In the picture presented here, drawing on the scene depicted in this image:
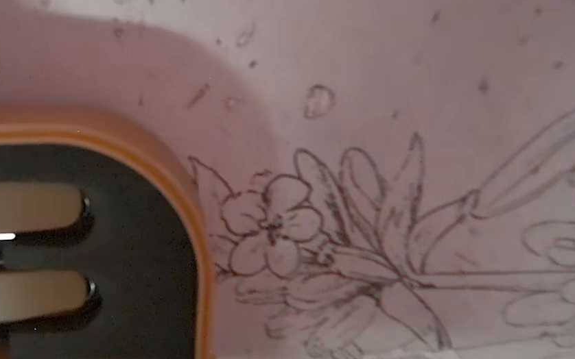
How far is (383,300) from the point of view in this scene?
0.351ft

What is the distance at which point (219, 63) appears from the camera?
0.09m

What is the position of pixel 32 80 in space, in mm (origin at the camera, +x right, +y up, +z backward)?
(-52, 19, -86)

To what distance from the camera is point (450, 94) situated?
0.10 meters

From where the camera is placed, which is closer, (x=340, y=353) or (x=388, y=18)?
(x=388, y=18)

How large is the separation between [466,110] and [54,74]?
0.266 ft

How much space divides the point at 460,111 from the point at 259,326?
2.33 inches

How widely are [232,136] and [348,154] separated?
2.4cm

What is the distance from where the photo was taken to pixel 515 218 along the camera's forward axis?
0.10 metres

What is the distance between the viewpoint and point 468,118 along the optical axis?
3.81 inches

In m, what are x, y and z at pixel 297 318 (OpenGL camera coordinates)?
(0.001, -0.029, -0.107)

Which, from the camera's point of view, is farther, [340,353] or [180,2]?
[340,353]

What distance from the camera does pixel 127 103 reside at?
0.292 ft

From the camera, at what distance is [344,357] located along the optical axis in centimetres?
11.1

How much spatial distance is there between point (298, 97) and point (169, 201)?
32 millimetres

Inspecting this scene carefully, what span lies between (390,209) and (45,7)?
79 mm

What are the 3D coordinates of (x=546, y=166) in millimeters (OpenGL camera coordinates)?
(49, 3, -101)

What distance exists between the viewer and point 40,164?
75 millimetres

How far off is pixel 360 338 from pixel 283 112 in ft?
0.17

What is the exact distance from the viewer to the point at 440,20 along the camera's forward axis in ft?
0.30
